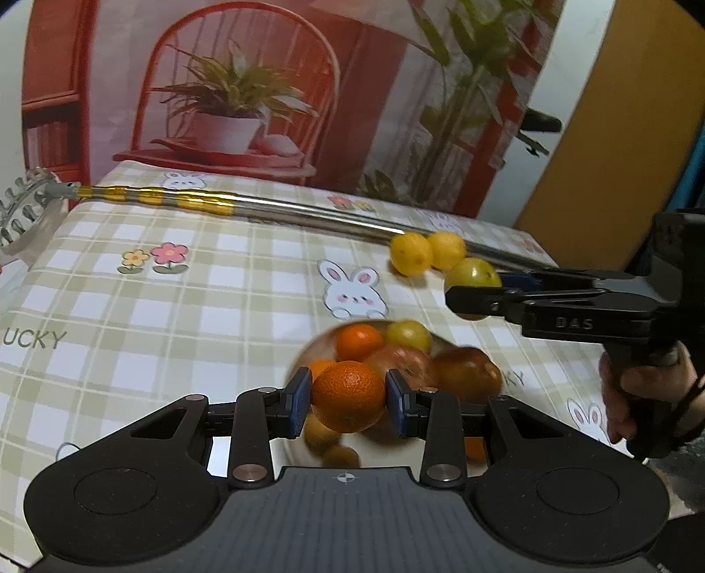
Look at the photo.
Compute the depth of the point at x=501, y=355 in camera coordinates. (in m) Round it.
about 0.35 meters
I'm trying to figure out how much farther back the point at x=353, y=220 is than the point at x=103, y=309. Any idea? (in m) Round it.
about 0.20 meters
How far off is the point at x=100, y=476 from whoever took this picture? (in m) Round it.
about 0.05 meters
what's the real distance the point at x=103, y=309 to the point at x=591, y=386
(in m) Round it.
about 0.59 meters
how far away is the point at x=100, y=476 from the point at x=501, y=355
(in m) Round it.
about 0.39 meters
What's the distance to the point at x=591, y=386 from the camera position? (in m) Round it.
about 0.35 meters
